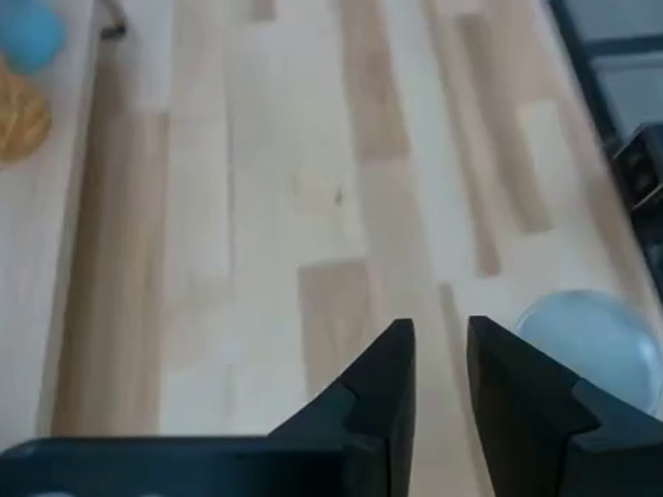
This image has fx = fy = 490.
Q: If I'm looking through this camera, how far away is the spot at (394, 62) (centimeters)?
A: 39.4 cm
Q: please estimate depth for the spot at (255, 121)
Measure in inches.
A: 15.1 in
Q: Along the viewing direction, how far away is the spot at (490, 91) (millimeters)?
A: 374 mm
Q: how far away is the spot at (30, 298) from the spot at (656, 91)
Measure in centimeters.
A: 141.3 cm
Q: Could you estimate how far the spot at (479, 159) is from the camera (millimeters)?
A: 350 mm
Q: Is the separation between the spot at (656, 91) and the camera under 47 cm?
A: no
